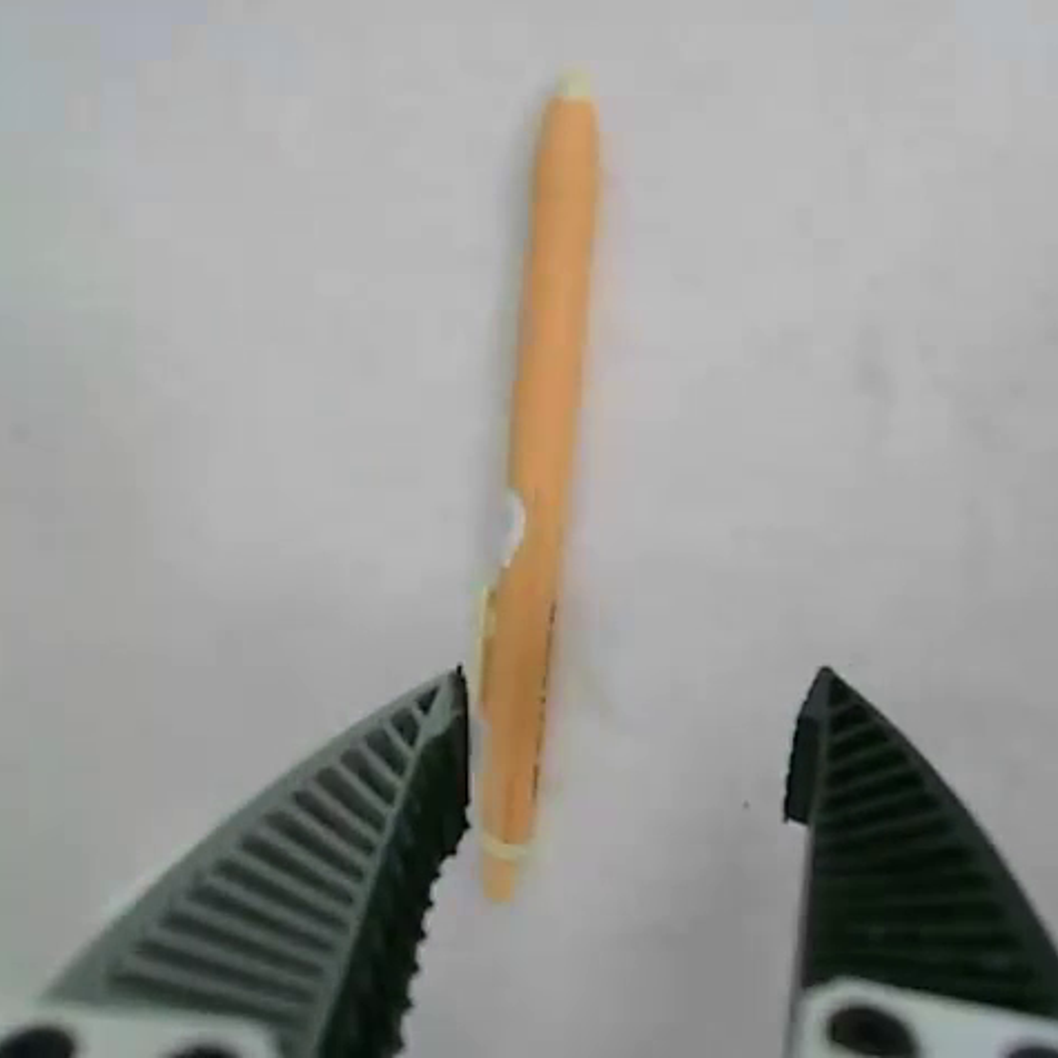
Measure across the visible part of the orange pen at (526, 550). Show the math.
Real size ≈ 15.1 cm
Edges: (489, 895), (578, 80)
Size in the image = √((578 − 489)² + (895 − 80)²) = 820 px
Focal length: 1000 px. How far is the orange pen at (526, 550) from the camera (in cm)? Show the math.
Depth = focal length × real size ÷ size in the image = 1000 × 15.1 ÷ 820 = 18.4 cm
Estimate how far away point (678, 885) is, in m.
0.190
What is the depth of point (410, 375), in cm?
18.7
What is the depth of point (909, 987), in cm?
8.2
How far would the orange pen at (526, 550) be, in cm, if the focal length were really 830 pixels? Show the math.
Depth = focal length × real size ÷ size in the image = 830 × 15.1 ÷ 820 = 15.3 cm
